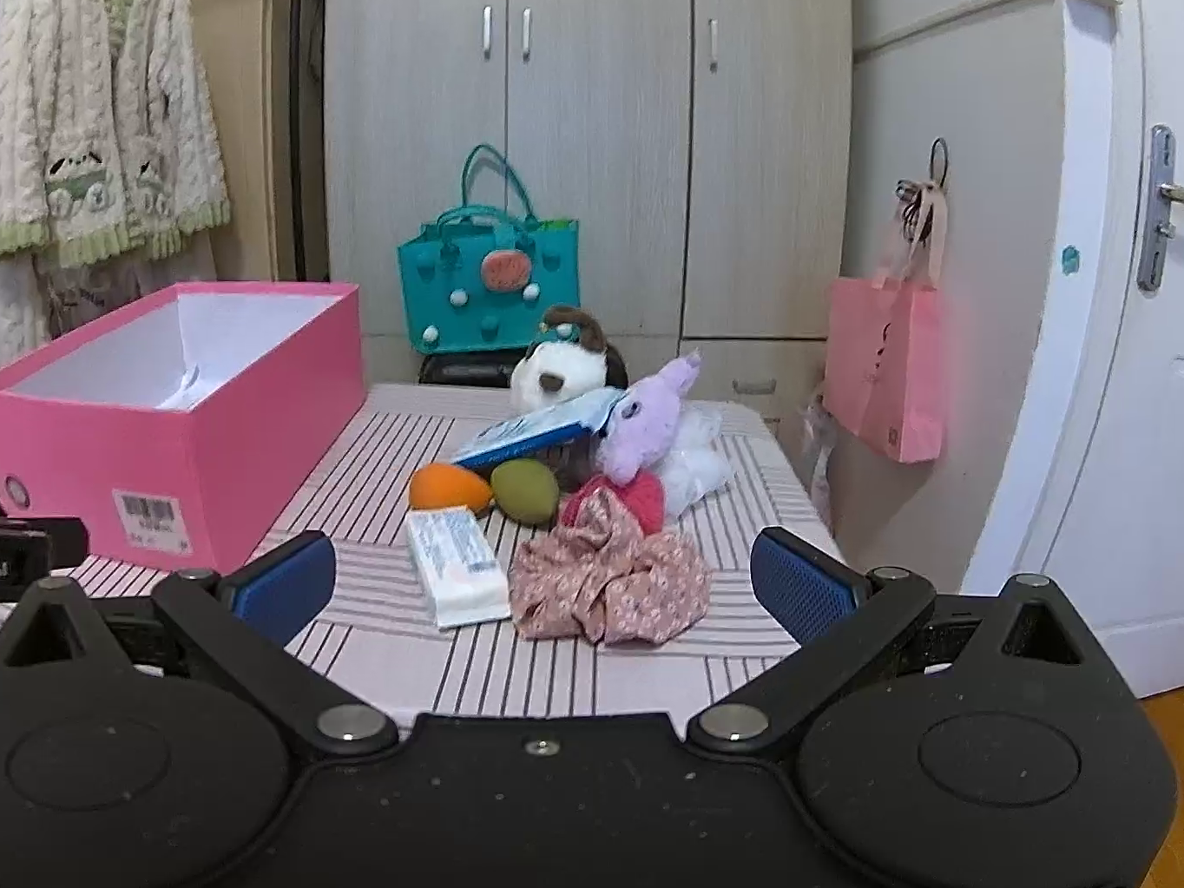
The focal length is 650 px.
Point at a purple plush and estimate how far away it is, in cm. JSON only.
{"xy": [642, 427], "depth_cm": 39.8}
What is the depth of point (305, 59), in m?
1.295
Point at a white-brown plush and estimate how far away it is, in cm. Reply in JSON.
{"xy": [558, 371], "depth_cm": 49.2}
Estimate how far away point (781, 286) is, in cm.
126.7
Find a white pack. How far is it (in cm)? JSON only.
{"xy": [457, 566], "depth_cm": 33.5}
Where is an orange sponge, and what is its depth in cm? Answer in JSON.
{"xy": [450, 486], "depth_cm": 40.0}
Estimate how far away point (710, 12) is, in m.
1.063
